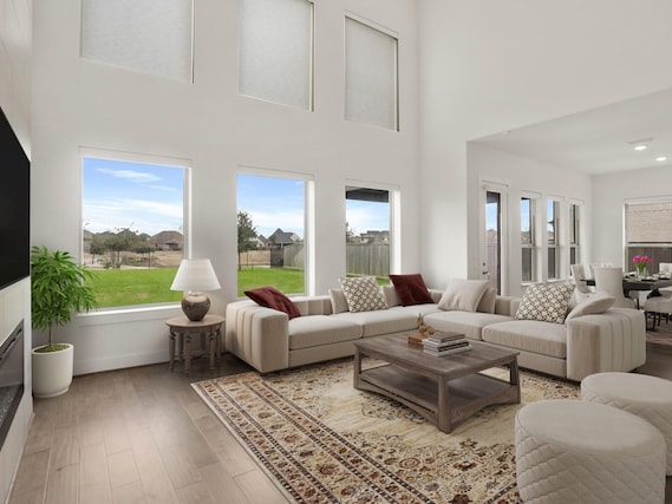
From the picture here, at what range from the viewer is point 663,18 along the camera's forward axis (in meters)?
3.97

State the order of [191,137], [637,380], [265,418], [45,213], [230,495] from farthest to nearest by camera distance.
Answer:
[191,137]
[45,213]
[265,418]
[637,380]
[230,495]

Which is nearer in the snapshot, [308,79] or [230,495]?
[230,495]

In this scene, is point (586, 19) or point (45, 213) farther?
point (586, 19)

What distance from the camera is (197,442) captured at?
2574mm

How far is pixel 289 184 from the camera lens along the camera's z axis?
212 inches

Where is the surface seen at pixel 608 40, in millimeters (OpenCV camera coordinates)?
(2926, -2265, 4352)

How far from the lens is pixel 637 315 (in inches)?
149

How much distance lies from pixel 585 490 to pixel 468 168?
15.9 feet

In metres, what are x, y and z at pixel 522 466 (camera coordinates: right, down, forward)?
(0.86, 0.99, 1.87)

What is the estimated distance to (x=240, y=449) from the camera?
248 cm

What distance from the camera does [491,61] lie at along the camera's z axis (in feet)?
18.0

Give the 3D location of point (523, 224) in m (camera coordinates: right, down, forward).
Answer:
(3.35, -0.48, 7.25)

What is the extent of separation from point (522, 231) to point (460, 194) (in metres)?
1.98

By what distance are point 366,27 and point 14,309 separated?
231 inches

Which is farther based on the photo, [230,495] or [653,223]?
[653,223]

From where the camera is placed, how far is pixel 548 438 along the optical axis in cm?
177

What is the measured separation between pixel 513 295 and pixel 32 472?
6.37 metres

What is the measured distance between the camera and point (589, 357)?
335 centimetres

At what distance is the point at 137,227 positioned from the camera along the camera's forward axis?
4.39 m

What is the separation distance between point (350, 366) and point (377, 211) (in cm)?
284

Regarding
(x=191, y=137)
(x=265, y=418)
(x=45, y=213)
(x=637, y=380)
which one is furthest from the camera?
(x=191, y=137)

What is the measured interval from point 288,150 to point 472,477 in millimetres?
4164
